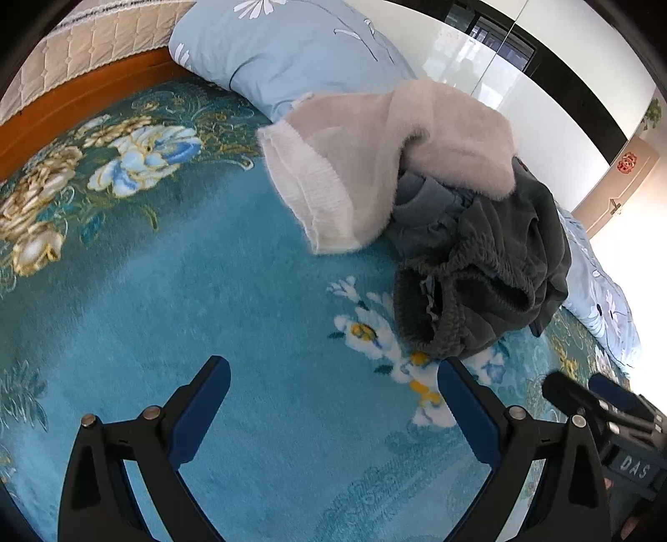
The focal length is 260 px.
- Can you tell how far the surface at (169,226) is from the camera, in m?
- 0.232m.
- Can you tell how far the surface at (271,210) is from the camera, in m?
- 0.287m.
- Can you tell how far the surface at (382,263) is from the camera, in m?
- 0.293m.
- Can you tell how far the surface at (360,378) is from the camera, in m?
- 0.209m.
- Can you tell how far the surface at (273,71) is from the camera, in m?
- 0.372m.
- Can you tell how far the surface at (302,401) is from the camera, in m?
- 0.184m.
